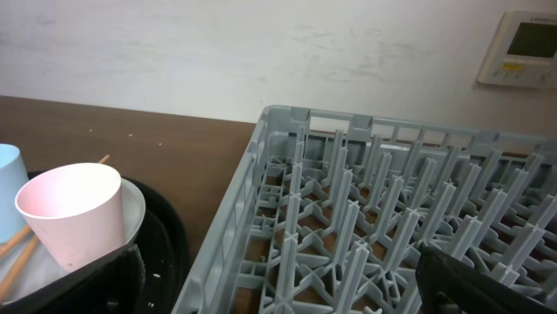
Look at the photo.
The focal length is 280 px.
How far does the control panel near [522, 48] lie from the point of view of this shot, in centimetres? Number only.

51.8

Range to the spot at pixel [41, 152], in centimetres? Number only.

46.4

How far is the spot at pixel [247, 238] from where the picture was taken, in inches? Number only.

12.2

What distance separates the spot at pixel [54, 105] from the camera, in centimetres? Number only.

63.0

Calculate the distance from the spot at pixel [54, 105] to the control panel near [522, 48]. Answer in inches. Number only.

38.1

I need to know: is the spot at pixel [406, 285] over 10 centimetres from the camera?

yes

